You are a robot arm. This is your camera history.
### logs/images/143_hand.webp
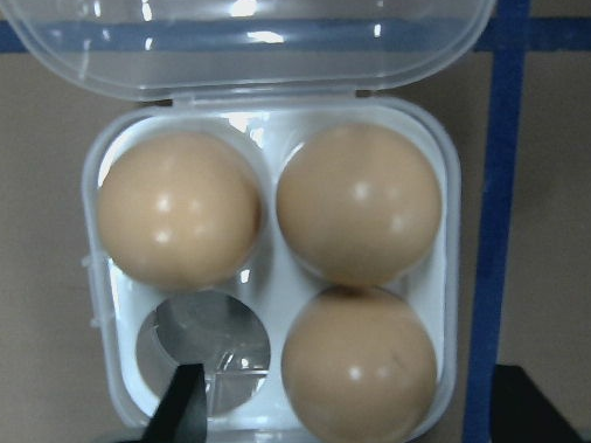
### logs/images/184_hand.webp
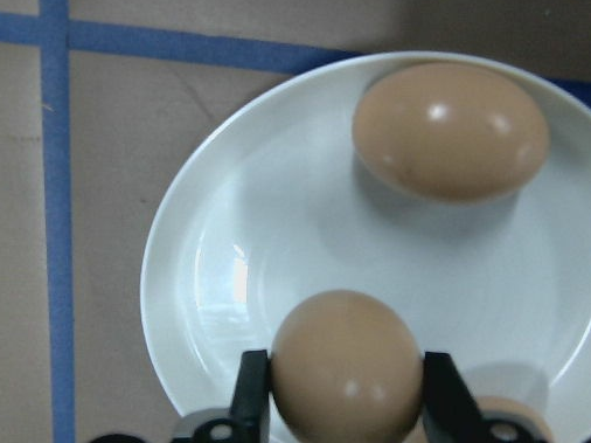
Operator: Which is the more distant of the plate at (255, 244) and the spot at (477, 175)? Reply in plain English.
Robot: The plate at (255, 244) is further.
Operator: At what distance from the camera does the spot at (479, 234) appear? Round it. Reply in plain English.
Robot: Looks like 20 cm.
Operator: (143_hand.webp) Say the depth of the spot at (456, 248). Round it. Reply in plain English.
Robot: Estimated at 18 cm.
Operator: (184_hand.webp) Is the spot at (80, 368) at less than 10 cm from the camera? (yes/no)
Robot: no
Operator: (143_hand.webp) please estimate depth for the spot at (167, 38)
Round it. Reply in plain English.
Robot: 17 cm.
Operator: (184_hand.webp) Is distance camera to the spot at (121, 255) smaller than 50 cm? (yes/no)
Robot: yes
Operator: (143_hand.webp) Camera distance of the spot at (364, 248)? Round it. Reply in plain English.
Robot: Maybe 13 cm.
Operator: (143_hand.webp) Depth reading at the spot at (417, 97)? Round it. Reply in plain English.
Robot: 17 cm.
